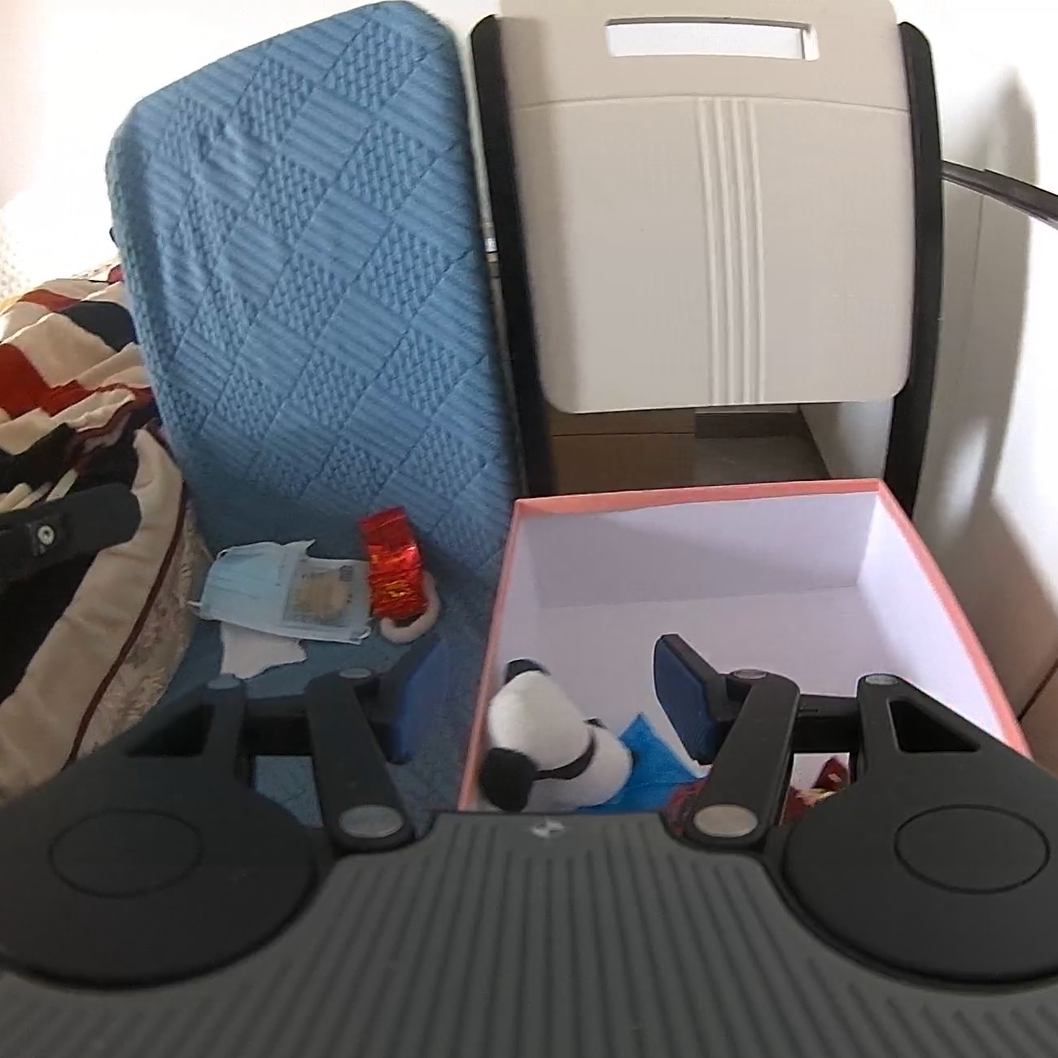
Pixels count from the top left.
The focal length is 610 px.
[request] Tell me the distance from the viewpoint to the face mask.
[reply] 54.2cm.
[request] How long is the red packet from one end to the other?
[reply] 10.1cm.
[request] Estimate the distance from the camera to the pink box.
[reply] 50.6cm.
